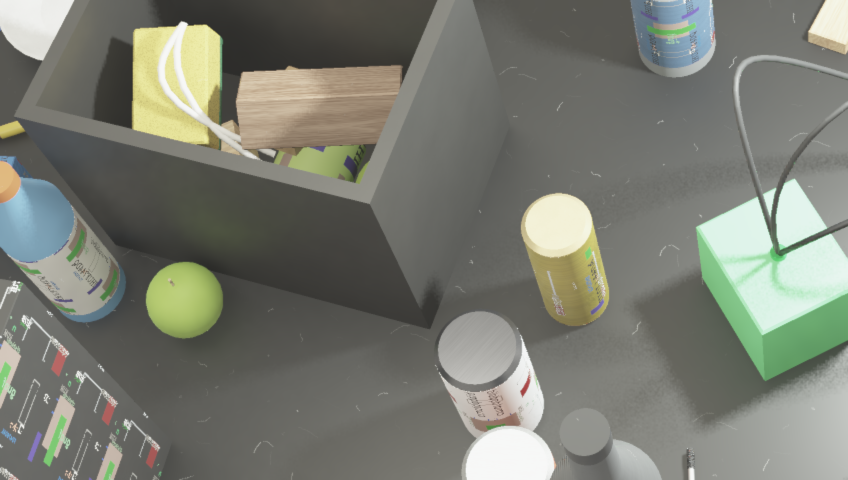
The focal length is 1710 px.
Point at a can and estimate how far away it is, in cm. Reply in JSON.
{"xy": [488, 372], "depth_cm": 123.7}
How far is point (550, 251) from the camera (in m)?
1.259
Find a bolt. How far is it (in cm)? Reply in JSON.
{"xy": [690, 464], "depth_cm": 129.5}
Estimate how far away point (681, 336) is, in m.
1.352
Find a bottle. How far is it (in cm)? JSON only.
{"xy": [57, 248], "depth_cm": 136.1}
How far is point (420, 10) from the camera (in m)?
1.324
